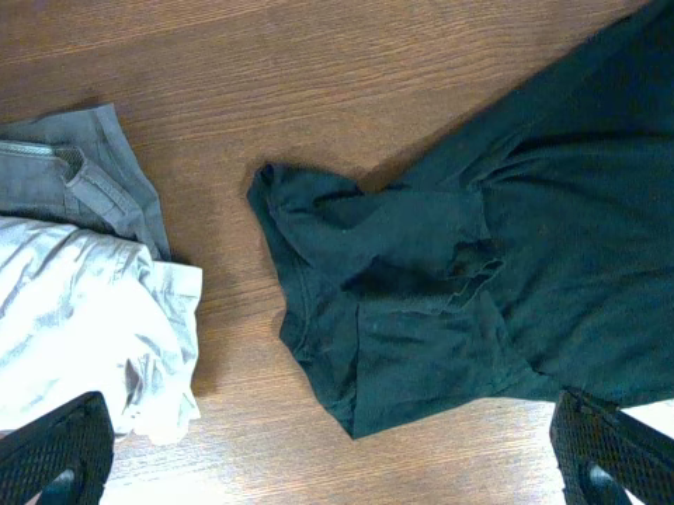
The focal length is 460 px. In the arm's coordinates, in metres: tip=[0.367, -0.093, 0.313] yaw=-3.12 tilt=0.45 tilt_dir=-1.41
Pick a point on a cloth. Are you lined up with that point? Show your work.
Cloth: pixel (560, 260)
Going straight down, the gripper lands at: (356, 287)
Offset right in the image ≈ 0.180 m
Offset up in the image ≈ 0.026 m
Image right, in the arm's axes = (cos(yaw), sin(yaw)) = (cos(-3.12), sin(-3.12)) = (-1.000, -0.022)
Image up, in the arm's axes = (-sin(yaw), cos(yaw)) = (0.022, -1.000)
Move = offset right × image right + offset up × image up = 0.180 × (-1.000, -0.022) + 0.026 × (0.022, -1.000) = (-0.179, -0.030) m
Target = tip + move = (0.367, -0.093) + (-0.179, -0.030) = (0.188, -0.123) m
Distance to move = √((-0.179)² + (-0.030)²) = 0.181 m
Lined up (within 0.02 m)? 0.181 ≥ 0.02, so no
